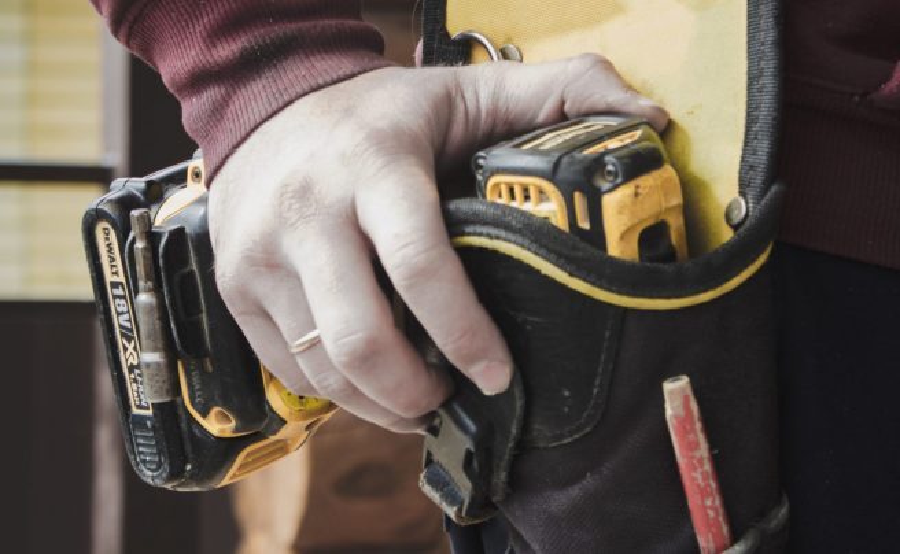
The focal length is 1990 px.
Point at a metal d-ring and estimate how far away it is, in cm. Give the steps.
Location: (490, 47)
Endpoints: (457, 33), (520, 59)
Apparent size = √((520 - 457)² + (59 - 33)²) = 68 px
Physical size ≈ 2.3 cm
Depth = focal length · physical size / apparent size = 1990 · 2.3 / 68 = 67.3 cm
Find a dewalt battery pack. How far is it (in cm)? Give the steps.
Location: (181, 340)
Endpoints: (124, 181), (233, 480)
Apparent size = √((233 - 124)² + (480 - 181)²) = 318 px
Physical size ≈ 11.4 cm
Depth = focal length · physical size / apparent size = 1990 · 11.4 / 318 = 71.3 cm
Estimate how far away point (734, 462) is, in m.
0.58
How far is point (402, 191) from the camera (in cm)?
57.3
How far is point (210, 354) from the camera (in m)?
0.69
